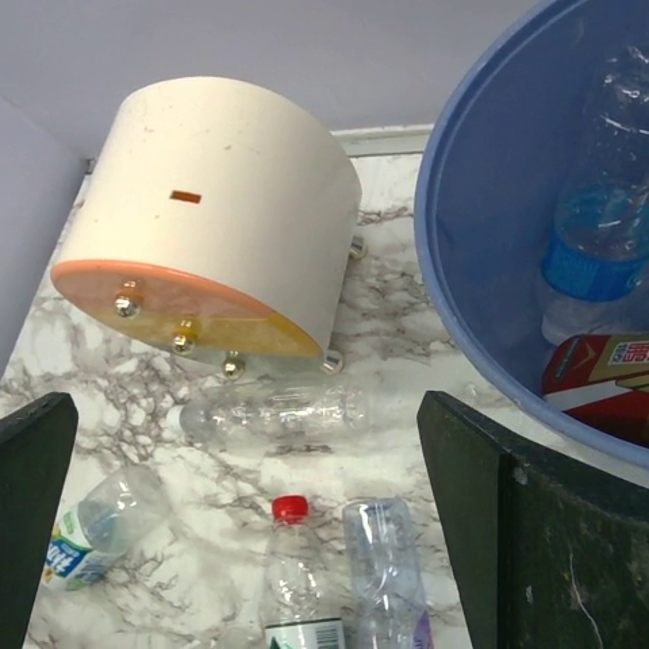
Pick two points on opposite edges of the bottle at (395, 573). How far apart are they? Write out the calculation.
Real size ≈ 5.8 cm
Opposite edges: (352, 577), (419, 572)
Size in pixels = √((419 − 352)² + (577 − 572)²) = 67 px
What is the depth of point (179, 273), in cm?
39.6
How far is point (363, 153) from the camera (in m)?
0.68
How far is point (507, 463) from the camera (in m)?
0.10
